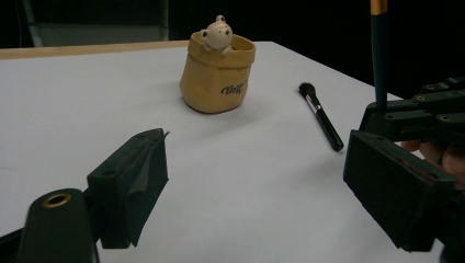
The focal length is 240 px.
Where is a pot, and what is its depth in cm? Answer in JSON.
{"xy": [216, 75], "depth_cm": 25.6}
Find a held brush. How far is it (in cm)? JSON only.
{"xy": [378, 54], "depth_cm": 13.6}
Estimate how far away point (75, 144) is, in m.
0.207
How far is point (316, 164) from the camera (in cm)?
24.6
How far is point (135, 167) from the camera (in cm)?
7.1
